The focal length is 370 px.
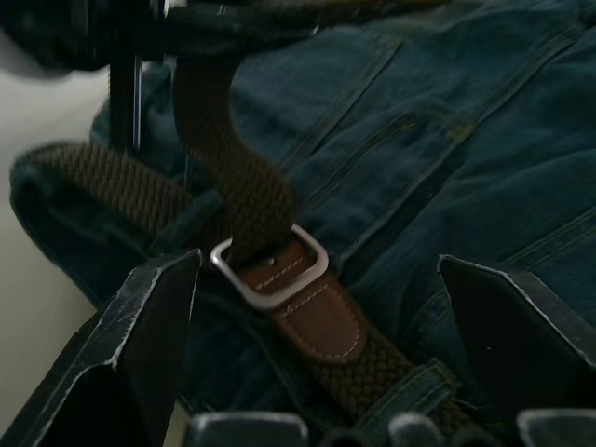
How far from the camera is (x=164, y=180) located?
16.3 cm

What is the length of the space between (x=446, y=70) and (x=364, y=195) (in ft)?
0.441

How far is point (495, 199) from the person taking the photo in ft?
0.631

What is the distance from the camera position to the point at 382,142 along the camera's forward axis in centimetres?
21.9

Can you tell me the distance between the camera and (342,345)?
0.140 meters

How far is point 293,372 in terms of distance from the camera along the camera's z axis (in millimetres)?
145

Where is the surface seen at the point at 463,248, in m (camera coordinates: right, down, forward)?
(0.079, 0.011, 0.176)

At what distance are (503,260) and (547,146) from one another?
8.7cm

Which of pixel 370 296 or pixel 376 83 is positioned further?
pixel 376 83

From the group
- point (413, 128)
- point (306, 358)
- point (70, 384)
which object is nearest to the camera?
point (70, 384)

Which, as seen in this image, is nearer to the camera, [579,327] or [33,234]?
[579,327]

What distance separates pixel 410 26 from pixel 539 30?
93 mm

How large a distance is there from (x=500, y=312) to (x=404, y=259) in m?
0.094

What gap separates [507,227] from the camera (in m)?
0.183

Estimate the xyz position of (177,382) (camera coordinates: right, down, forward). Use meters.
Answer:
(-0.026, 0.034, 0.078)

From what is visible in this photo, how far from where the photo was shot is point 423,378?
0.130 meters

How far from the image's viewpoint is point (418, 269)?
0.549ft

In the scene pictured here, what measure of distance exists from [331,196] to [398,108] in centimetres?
8.8

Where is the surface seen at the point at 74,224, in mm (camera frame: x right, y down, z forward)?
(-103, 0, 165)

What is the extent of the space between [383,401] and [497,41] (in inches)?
10.48

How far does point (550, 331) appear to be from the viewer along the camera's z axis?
6.4 cm

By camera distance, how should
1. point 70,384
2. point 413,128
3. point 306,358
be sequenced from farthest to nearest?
point 413,128
point 306,358
point 70,384

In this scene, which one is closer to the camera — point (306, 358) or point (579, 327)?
point (579, 327)
